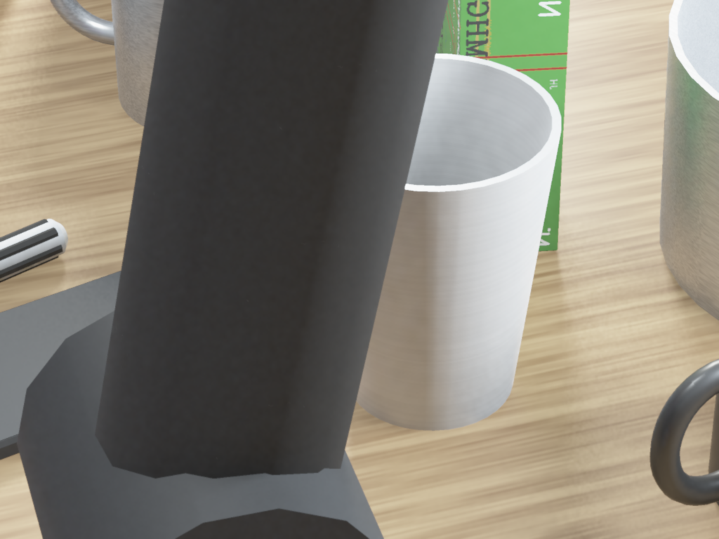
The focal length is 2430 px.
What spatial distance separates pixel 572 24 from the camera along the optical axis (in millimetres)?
1100

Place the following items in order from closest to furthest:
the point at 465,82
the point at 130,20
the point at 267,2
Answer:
the point at 267,2
the point at 465,82
the point at 130,20

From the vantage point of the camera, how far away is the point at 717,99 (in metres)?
0.870

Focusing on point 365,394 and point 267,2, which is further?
point 365,394

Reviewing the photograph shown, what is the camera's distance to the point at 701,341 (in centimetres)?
91.1

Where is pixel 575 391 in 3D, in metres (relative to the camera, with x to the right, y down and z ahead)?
(0.079, 0.045, 0.887)

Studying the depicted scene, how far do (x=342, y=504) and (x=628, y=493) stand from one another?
214mm

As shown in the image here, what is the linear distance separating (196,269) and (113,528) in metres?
0.080

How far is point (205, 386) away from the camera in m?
0.631

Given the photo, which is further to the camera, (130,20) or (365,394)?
(130,20)

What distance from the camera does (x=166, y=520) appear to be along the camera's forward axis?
0.637 meters

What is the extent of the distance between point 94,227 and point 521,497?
231 millimetres

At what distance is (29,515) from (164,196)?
0.831 ft

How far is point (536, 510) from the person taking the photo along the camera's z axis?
0.835 m

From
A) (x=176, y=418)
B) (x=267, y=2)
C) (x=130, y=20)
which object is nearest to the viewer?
(x=267, y=2)

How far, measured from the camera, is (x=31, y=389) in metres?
0.712

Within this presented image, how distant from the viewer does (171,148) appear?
1.986ft

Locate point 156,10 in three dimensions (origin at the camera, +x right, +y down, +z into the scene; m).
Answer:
(-0.083, -0.106, 0.993)

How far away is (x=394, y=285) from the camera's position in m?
0.825

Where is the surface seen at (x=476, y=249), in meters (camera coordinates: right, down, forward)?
(0.039, -0.007, 0.814)

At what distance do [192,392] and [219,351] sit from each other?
16mm

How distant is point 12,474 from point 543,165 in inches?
8.50

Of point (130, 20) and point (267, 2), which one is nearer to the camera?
point (267, 2)
